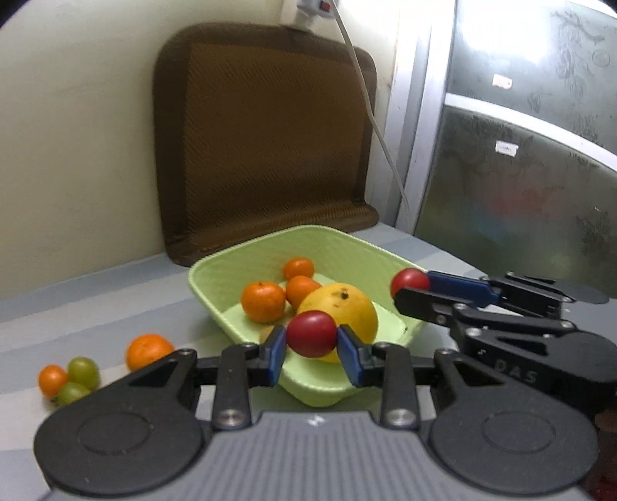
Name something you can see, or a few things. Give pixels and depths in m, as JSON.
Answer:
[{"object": "pale green basket", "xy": [215, 270], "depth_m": 0.253}, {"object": "coarse woven brown mat", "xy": [265, 135], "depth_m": 0.370}]

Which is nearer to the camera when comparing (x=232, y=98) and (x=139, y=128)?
(x=139, y=128)

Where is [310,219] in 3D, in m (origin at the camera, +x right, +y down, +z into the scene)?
(-0.008, -0.074, 0.473)

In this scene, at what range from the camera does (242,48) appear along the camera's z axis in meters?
0.276

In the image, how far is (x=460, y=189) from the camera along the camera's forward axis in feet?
1.554

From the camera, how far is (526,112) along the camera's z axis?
32.6cm

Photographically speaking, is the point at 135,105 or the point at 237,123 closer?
the point at 135,105

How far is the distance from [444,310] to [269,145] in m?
0.339

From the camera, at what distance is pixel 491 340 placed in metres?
0.099

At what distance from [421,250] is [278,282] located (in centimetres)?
24.1

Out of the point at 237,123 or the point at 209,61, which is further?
the point at 237,123

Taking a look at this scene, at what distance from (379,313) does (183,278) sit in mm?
230

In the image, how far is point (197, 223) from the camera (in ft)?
1.231

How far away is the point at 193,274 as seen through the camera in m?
0.225

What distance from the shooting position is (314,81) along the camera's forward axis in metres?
0.367

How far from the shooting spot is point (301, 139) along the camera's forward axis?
411mm

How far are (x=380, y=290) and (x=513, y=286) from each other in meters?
0.155

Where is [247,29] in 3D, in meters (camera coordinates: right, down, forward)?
(-0.084, -0.296, 0.264)
